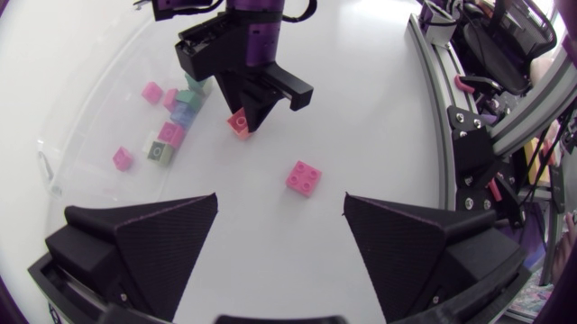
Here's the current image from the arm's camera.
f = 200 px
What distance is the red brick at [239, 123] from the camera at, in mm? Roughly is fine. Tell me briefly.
I'd say 270 millimetres.

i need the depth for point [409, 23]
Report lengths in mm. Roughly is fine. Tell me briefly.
About 336 millimetres from the camera.

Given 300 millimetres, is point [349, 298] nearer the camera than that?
Yes

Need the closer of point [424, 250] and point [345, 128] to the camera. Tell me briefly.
Point [424, 250], I think.

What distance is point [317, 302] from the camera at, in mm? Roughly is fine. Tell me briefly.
Roughly 184 millimetres from the viewpoint.

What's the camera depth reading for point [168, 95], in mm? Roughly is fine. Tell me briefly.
320 millimetres, roughly.

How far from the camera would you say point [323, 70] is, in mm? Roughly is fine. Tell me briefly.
315 millimetres, roughly.

